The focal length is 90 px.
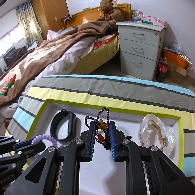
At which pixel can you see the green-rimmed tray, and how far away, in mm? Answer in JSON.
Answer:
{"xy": [39, 113], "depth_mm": 172}

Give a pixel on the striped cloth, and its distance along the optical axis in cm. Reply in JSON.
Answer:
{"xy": [117, 91], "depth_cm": 20.8}

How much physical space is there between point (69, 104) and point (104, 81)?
108 mm

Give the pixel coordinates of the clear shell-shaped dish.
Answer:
(155, 133)

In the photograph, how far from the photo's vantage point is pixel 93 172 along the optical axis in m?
0.111

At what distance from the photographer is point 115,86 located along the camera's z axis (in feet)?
0.713

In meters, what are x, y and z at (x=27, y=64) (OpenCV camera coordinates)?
(-0.701, -0.336, 0.676)

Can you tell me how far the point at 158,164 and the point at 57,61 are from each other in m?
0.617

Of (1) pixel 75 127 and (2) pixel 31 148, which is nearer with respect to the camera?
(2) pixel 31 148

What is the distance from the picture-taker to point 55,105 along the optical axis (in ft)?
0.646

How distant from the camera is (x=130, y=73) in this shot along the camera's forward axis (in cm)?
95.9

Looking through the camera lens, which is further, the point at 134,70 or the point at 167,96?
the point at 134,70

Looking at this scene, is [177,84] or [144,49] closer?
[144,49]

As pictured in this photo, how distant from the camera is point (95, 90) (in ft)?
0.722

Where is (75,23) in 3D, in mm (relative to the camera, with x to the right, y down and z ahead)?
(-443, -1465, 1354)

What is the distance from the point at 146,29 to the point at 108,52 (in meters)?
0.411

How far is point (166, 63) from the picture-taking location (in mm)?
680

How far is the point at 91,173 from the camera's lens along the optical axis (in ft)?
0.364

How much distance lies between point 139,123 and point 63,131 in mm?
146

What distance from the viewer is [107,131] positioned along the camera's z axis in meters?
0.115
